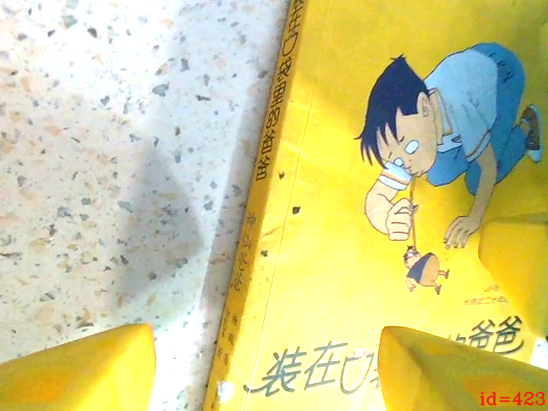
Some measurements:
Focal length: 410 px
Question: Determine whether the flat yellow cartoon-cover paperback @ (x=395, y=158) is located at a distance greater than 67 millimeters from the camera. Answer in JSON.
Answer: {"value": true}

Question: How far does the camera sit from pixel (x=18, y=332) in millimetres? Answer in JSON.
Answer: {"value_mm": 97}

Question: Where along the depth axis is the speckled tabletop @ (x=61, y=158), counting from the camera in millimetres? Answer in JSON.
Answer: {"value_mm": 98}

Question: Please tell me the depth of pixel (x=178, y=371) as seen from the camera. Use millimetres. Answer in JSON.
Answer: {"value_mm": 120}

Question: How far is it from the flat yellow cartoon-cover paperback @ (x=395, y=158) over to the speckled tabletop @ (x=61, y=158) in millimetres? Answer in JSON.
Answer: {"value_mm": 100}

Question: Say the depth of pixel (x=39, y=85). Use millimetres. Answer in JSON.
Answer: {"value_mm": 94}

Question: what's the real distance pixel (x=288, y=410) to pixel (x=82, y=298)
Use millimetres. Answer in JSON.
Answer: {"value_mm": 70}

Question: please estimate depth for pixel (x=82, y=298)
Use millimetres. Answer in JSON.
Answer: {"value_mm": 104}

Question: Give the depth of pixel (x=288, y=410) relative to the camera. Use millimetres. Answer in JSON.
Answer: {"value_mm": 126}

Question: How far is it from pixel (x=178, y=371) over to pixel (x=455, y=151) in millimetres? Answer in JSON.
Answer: {"value_mm": 120}

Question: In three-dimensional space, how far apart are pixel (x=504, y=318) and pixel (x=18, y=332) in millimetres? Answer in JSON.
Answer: {"value_mm": 177}

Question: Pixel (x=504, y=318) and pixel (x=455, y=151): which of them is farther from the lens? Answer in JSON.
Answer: {"value": "pixel (x=504, y=318)"}

